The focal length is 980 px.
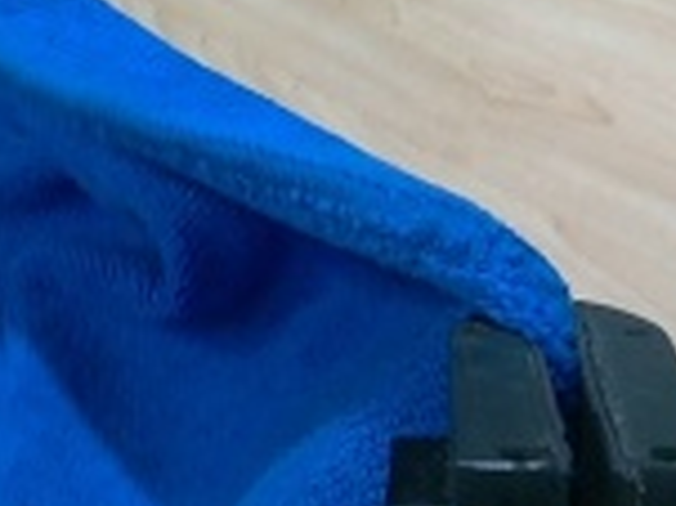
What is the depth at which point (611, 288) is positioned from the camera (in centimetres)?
26.4

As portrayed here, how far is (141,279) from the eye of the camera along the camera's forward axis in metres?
0.250

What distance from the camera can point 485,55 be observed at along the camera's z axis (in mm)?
354

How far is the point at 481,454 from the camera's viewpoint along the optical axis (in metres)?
0.076

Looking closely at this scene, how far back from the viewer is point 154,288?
0.810ft

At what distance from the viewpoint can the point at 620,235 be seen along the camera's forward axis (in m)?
0.279

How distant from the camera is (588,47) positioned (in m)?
0.350

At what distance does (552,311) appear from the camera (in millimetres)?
101

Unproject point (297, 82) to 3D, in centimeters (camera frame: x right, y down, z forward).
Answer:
(-1.3, -6.0, 35.8)

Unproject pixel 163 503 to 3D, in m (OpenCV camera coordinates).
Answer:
(-0.039, 0.057, 0.223)

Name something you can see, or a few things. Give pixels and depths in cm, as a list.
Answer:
- cloth (11,373): 25.1 cm
